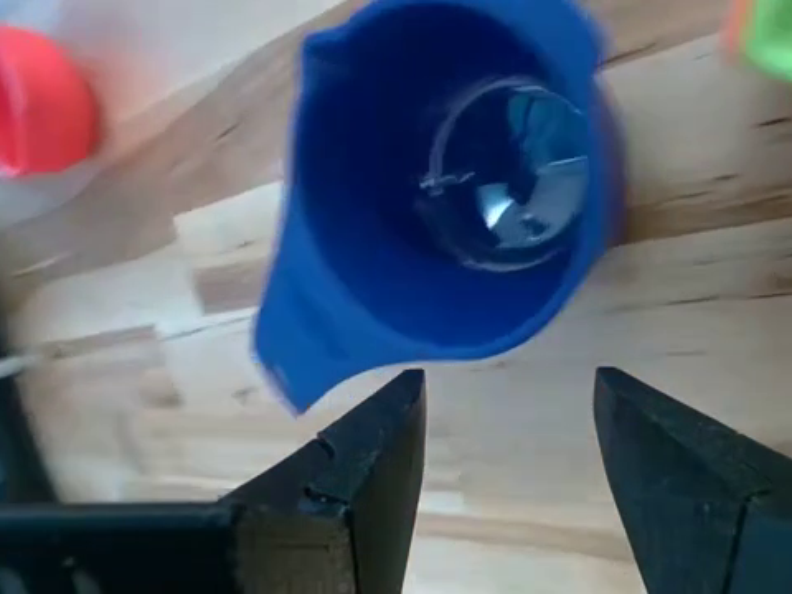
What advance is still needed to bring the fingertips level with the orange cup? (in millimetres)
Close to 124 millimetres.
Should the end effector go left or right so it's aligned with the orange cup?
Going by the photo, left.
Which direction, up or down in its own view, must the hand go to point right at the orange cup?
Up, toward the orange cup.
